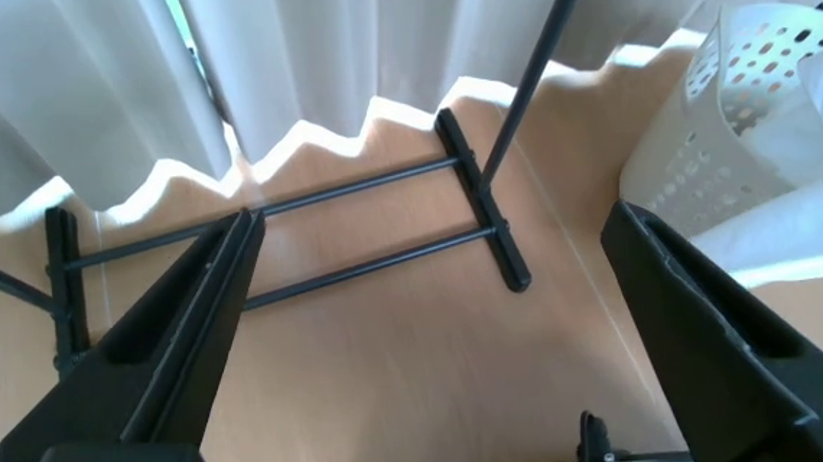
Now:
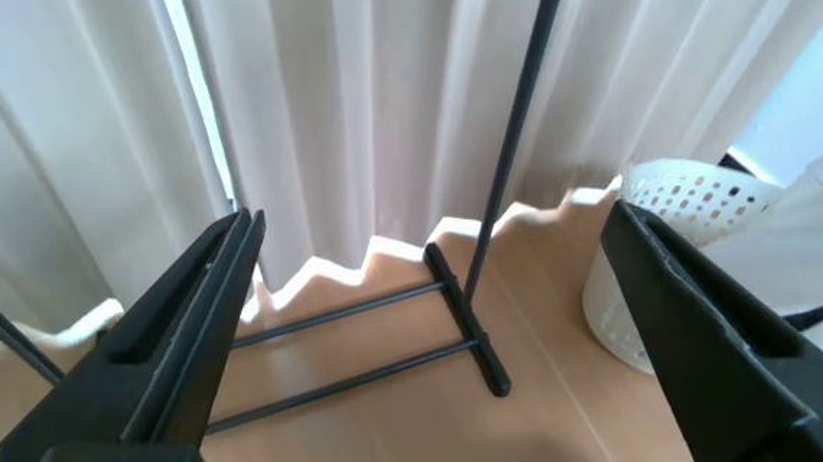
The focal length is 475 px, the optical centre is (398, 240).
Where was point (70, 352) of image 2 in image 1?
[16, 238]
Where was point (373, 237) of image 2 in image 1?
[373, 99]
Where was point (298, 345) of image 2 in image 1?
[285, 229]
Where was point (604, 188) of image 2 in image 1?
[658, 46]
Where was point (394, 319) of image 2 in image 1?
[399, 200]
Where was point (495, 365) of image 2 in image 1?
[514, 257]
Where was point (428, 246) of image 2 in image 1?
[440, 112]
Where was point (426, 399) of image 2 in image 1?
[433, 293]
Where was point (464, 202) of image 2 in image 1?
[487, 60]
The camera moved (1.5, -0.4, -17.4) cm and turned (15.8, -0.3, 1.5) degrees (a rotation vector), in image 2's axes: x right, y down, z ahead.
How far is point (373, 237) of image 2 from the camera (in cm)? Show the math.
In image 1: (373, 99)
Lens distortion: small
Without the rotation = (373, 99) rotated by (-15.8, 0.3, -1.5) degrees = (375, 235)
Disparity in x = 375 − 373 = 2 px, too small to triangulate
Depth ≈ 118.7 cm
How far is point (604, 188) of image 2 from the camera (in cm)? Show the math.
In image 1: (658, 46)
Lens distortion: small
Without the rotation = (658, 46) rotated by (-15.8, 0.3, -1.5) degrees = (640, 180)
Disparity in x = 640 − 604 = 36 px
Pixels from centre = 640 − 398 = 242 px
Depth = (focal length × move right − pixels from centre × move ahead) / disparity = (475 × 1.5 − 242 × (-17.4)) / 36 = (712.5 − (-4210.8)) / 36 = 4923.3 / 36 = 136.8 cm
